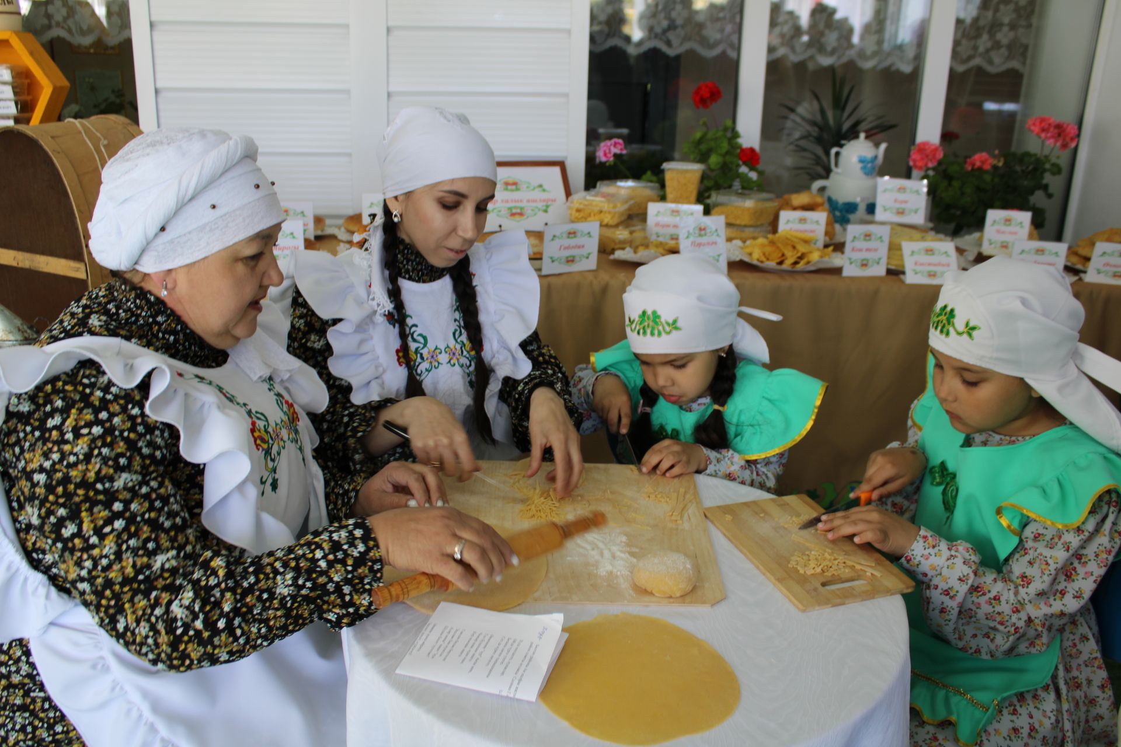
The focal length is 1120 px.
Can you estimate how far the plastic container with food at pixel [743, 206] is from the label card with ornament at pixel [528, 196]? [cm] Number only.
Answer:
51
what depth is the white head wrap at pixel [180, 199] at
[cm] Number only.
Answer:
135
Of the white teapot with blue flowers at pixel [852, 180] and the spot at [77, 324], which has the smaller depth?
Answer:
spot at [77, 324]
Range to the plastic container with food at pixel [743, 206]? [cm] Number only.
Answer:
262
